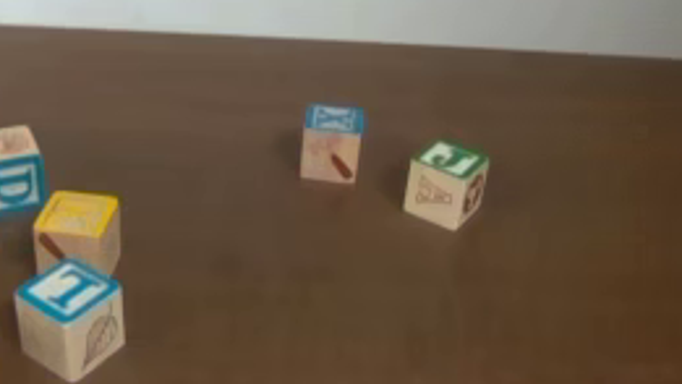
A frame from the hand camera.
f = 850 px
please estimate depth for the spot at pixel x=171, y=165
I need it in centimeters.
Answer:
47 centimeters.
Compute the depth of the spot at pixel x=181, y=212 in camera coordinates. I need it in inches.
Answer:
17 inches.
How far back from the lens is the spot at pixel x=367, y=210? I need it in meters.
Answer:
0.45 meters.
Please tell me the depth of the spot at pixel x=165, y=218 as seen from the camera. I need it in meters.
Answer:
0.42 meters.
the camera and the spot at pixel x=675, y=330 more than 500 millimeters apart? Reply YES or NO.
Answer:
NO.
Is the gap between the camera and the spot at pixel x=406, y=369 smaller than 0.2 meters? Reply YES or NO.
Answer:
NO.
